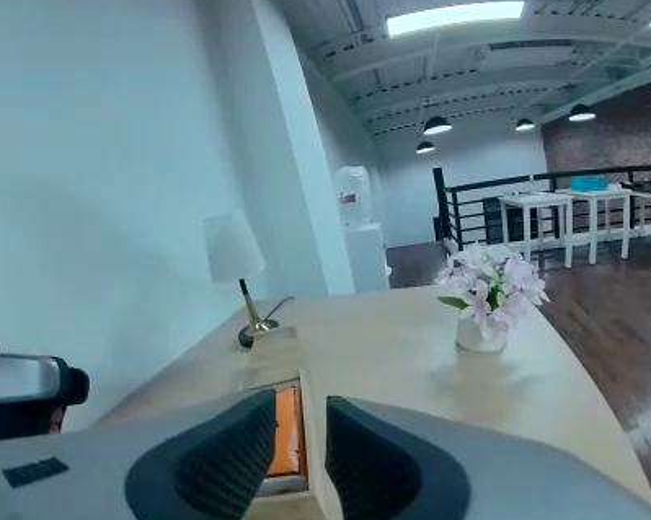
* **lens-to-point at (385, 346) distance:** 53.6 cm
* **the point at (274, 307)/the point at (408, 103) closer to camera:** the point at (274, 307)
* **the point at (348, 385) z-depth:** 44.1 cm
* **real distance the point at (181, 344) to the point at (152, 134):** 71.6 cm
